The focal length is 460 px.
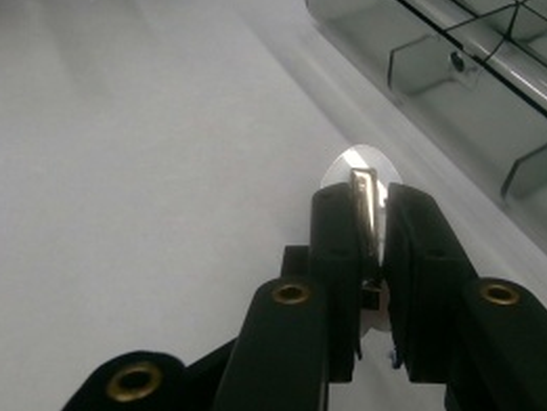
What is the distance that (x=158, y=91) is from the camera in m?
0.190

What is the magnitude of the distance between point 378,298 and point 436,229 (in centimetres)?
2.0

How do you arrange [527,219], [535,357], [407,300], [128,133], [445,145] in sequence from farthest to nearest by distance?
[128,133] → [445,145] → [527,219] → [407,300] → [535,357]

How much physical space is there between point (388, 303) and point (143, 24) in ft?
0.607

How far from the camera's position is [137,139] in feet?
0.571

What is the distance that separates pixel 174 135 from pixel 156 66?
1.73 inches

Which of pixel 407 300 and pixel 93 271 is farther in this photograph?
pixel 93 271

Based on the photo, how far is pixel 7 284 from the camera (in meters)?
0.143

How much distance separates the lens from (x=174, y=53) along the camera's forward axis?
20.4 centimetres

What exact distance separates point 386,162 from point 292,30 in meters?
0.120

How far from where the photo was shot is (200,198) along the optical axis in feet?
0.507

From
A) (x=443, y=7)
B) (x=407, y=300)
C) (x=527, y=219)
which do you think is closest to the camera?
(x=407, y=300)

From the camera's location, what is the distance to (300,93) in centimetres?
18.1

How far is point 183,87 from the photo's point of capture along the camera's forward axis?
0.189 meters

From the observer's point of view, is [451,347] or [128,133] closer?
[451,347]

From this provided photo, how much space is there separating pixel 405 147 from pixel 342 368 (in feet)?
0.338

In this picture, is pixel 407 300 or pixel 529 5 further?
pixel 529 5

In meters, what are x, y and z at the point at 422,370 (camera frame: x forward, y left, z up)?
(0.074, -0.025, -0.028)

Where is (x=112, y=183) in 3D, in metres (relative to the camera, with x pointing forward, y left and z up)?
(0.163, 0.054, 0.007)

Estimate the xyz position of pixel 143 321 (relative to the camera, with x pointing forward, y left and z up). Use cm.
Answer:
(13.1, 3.5, -3.2)

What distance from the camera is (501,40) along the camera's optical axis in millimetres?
176

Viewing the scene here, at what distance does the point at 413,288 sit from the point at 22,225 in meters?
0.132

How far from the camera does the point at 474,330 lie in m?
0.061
